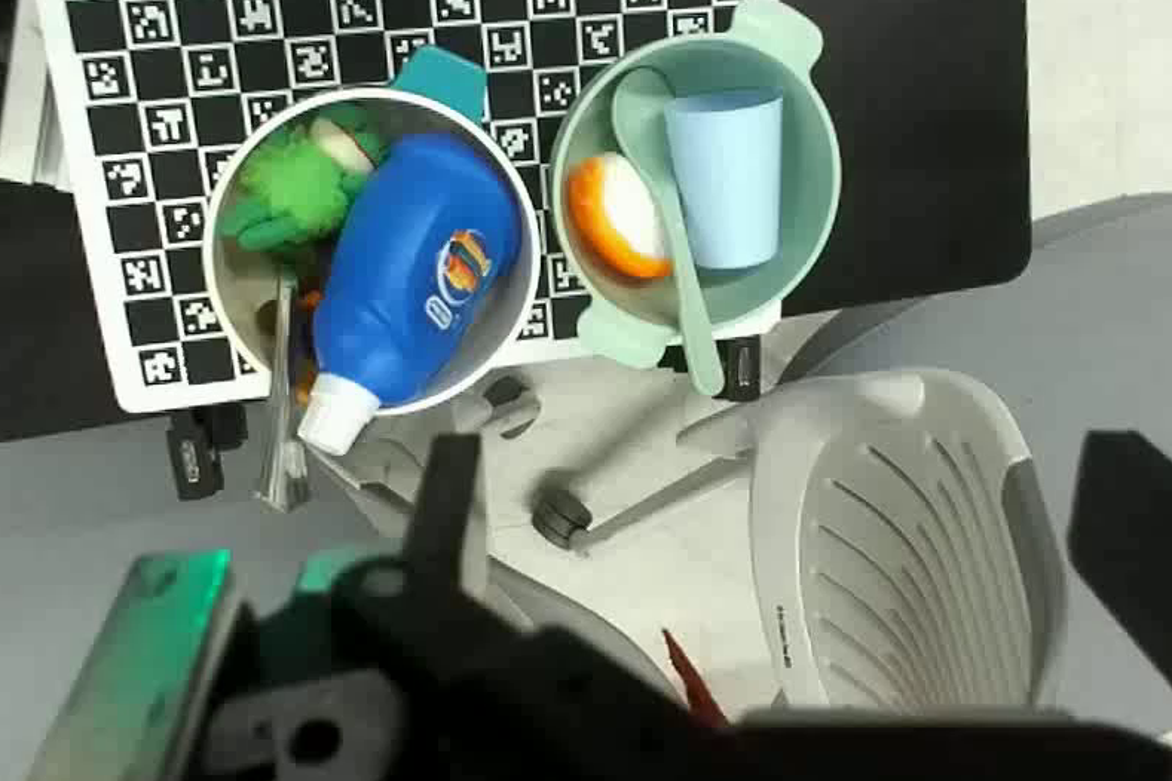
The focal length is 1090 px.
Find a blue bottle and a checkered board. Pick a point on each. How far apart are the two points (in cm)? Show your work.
Blue bottle: pixel (431, 230), depth ≈ 46.2 cm
Checkered board: pixel (219, 8), depth ≈ 49.6 cm
Offset in the image plane ≈ 14.6 cm
Depth offset = 49.6 − 46.2 = 3.4 cm
Distance = √(offset in the image plane² + depth offset²) = √(14.6² + 3.4²) = 15.0 cm
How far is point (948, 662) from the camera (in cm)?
72.0
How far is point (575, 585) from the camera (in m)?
1.435
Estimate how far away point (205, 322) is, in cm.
52.5
